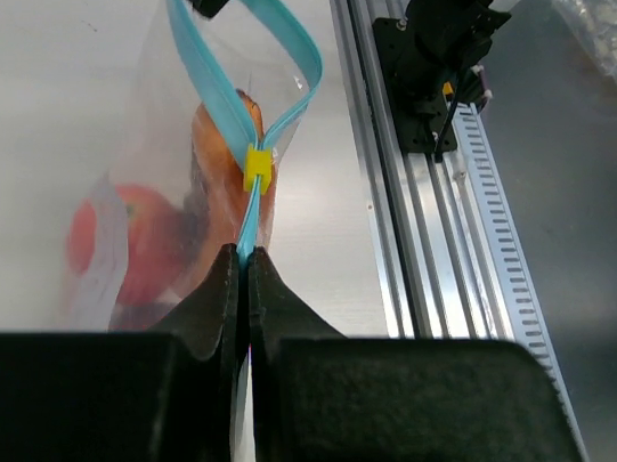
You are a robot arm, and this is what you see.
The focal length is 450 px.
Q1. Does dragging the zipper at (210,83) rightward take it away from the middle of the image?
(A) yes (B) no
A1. B

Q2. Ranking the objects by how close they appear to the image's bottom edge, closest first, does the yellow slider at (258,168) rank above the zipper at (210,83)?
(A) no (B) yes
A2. B

